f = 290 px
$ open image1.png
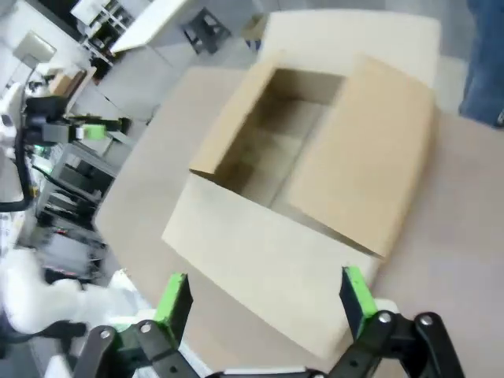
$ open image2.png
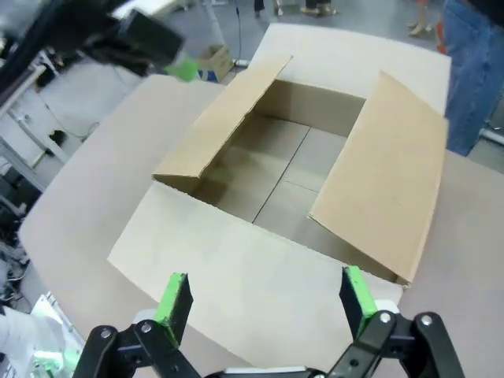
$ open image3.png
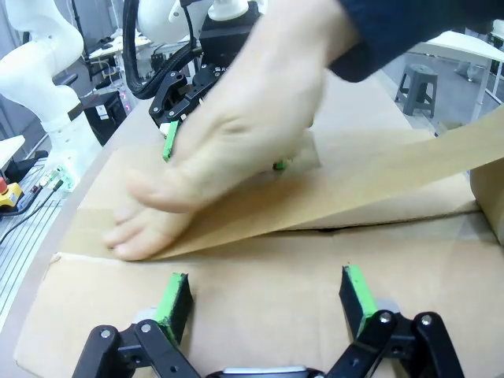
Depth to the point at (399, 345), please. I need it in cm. 9.4
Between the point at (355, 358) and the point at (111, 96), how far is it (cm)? 216.3
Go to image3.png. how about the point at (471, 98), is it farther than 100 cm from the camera yes
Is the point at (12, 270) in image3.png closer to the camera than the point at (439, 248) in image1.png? no
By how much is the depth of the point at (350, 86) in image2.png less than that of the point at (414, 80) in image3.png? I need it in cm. 150.3
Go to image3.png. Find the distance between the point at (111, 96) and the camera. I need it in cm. 182.4
